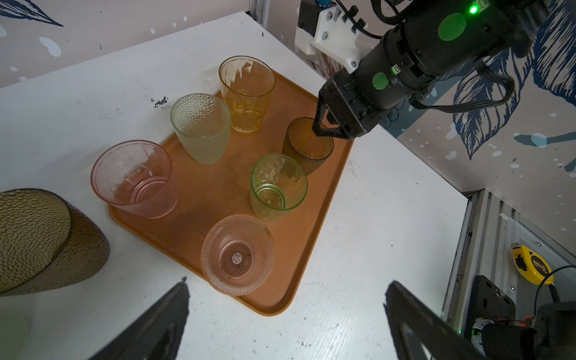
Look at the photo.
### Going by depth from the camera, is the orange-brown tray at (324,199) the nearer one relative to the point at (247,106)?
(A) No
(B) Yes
(A)

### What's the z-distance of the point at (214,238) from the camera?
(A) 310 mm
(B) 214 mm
(B)

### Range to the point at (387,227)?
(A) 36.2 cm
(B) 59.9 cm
(A)

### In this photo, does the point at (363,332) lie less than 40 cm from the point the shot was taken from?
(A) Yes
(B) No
(A)

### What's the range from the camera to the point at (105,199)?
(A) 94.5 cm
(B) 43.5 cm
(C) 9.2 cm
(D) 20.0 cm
(D)

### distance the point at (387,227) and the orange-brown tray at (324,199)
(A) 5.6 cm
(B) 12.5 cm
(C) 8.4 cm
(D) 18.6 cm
(B)

